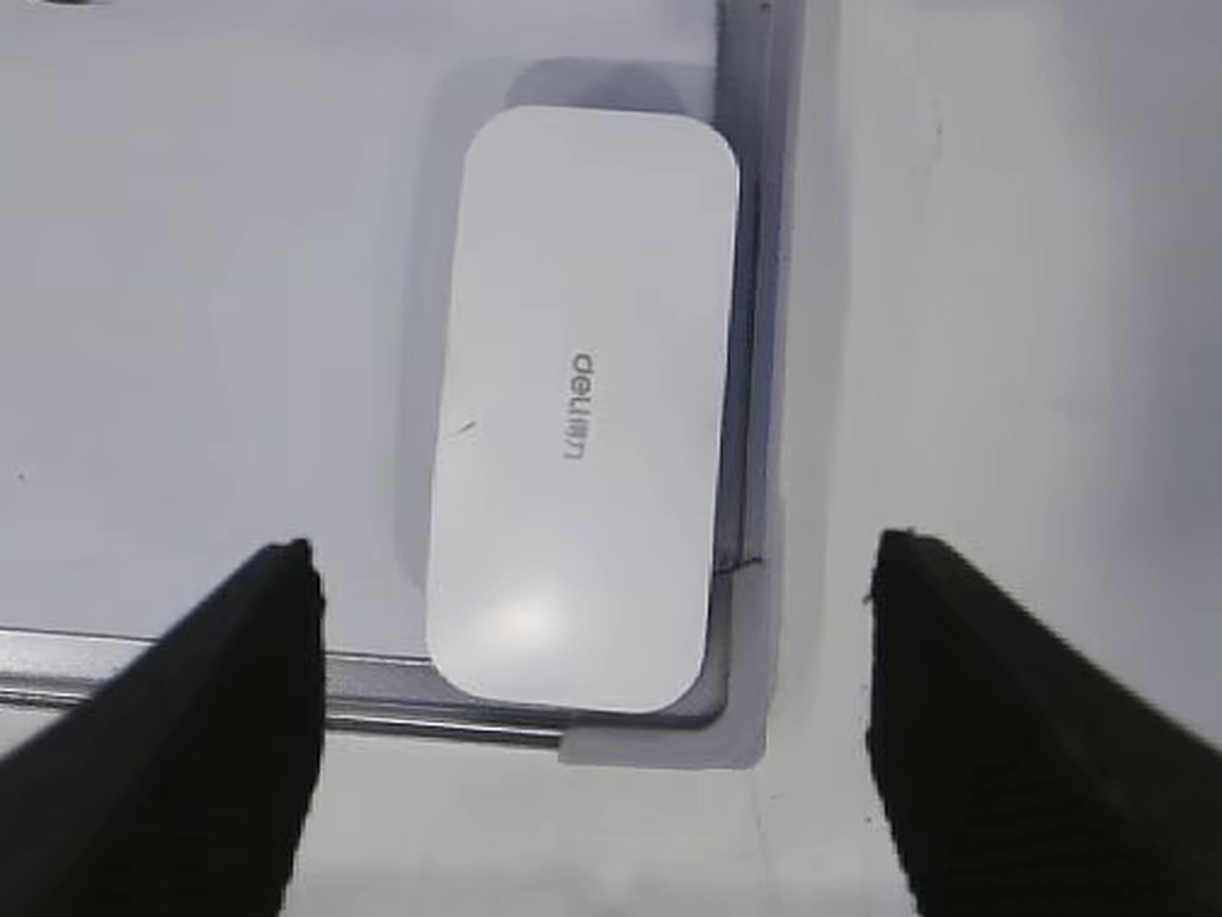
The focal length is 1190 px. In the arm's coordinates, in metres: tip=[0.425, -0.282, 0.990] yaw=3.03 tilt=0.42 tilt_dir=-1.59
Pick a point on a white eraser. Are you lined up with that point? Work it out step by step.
White eraser: pixel (578, 408)
Going straight down, the gripper lands at: (606, 474)
Gap right in the picture ≈ -0.006 m
Gap up in the picture ≈ 0.014 m
Picture right, in the arm's axes = (cos(yaw), sin(yaw)) = (cos(3.03), sin(3.03)) = (-0.994, 0.111)
Picture up, in the arm's axes = (-sin(yaw), cos(yaw)) = (-0.111, -0.994)
Move = gap right × picture right + gap up × picture up = -0.006 × (-0.994, 0.111) + 0.014 × (-0.111, -0.994) = (0.004, -0.015) m
New position = tip + move = (0.425, -0.282) + (0.004, -0.015) = (0.429, -0.297) m
Length of the move = √(0.004² + (-0.015)²) = 0.016 m
Lined up (within 0.02 m)? 0.016 < 0.02, so yes
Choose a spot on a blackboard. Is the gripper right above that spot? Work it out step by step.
Blackboard: pixel (187, 309)
Going straight down, the gripper lands at: (606, 474)
Gap right in the picture ≈ -0.105 m
Gap up in the picture ≈ 0.039 m
Picture right, in the arm's axes = (cos(yaw), sin(yaw)) = (cos(3.03), sin(3.03)) = (-0.994, 0.111)
Picture up, in the arm's axes = (-sin(yaw), cos(yaw)) = (-0.111, -0.994)
Move = gap right × picture right + gap up × picture up = -0.105 × (-0.994, 0.111) + 0.039 × (-0.111, -0.994) = (0.100, -0.050) m
New position = tip + move = (0.425, -0.282) + (0.100, -0.050) = (0.525, -0.332) m
Length of the move = √(0.100² + (-0.050)²) = 0.112 m
Lined up (within 0.02 m)? 0.112 ≥ 0.02, so no
